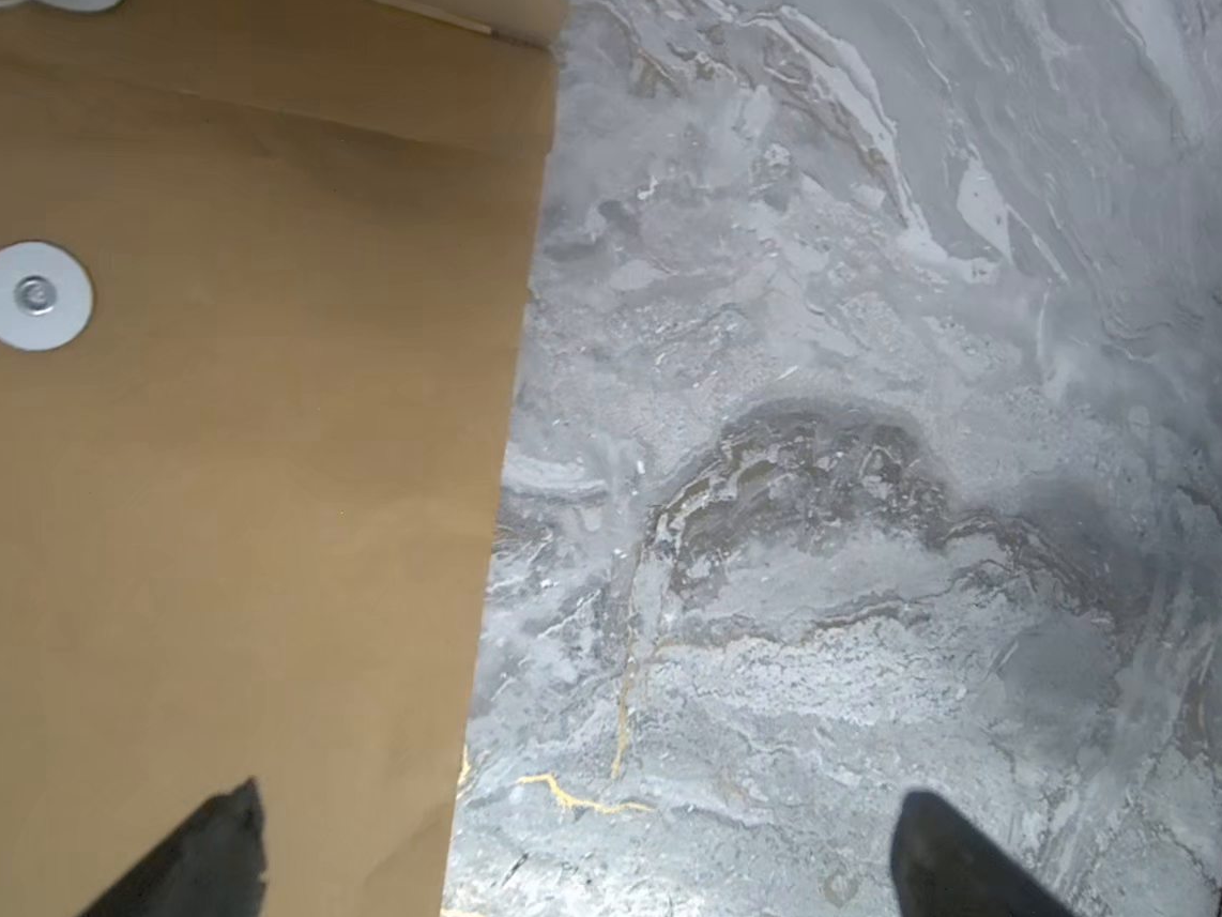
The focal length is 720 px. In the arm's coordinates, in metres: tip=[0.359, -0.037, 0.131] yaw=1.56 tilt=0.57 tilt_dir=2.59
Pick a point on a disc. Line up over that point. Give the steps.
Disc: pixel (33, 294)
Going straight down, the gripper lands at: (450, 624)
Error right in the picture: about -0.102 m
Error up in the picture: about 0.083 m
Picture right, in the arm's axes = (cos(yaw), sin(yaw)) = (cos(1.56), sin(1.56)) = (0.011, 1.000)
Picture up, in the arm's axes = (-sin(yaw), cos(yaw)) = (-1.000, 0.011)
Move = error right * picture right + error up * picture up = -0.102 * (0.011, 1.000) + 0.083 * (-1.000, 0.011) = (-0.084, -0.101) m
Goal = tip + move = (0.359, -0.037) + (-0.084, -0.101) = (0.275, -0.138) m
Distance to move = sqrt((-0.084)^2 + (-0.101)^2) = 0.131 m
Lined up before moving (within 0.02 m)? 0.131 >= 0.02, so no
